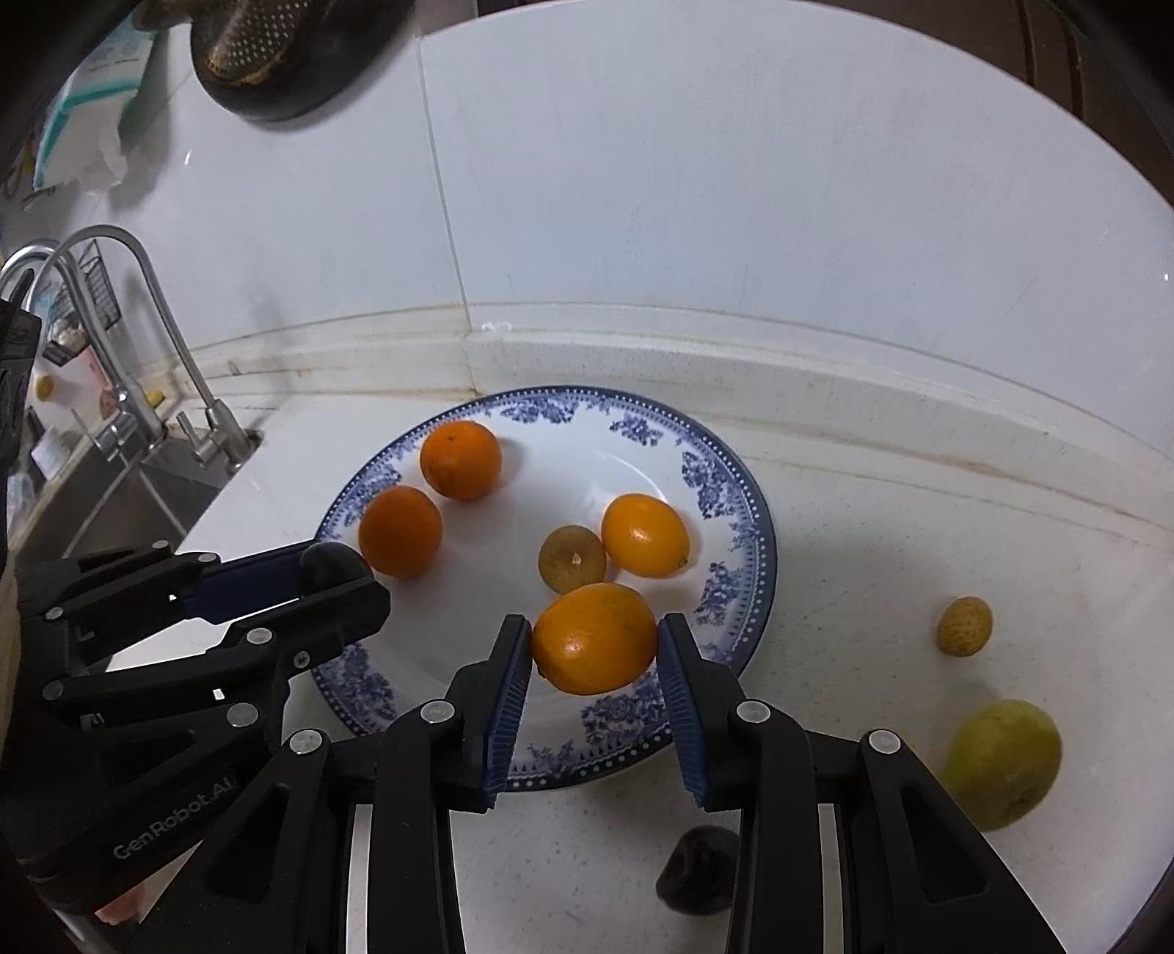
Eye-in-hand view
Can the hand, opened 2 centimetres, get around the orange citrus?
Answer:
No
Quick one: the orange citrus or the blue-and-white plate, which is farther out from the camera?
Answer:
The blue-and-white plate
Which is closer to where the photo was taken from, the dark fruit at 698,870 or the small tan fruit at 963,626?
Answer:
The dark fruit
